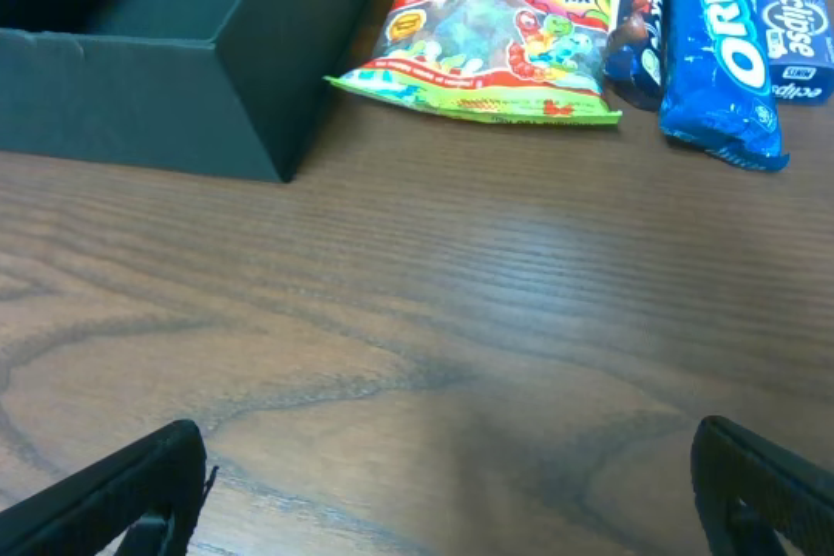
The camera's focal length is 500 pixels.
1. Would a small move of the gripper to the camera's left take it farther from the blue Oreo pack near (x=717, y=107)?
yes
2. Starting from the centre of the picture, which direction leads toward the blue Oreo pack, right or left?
right
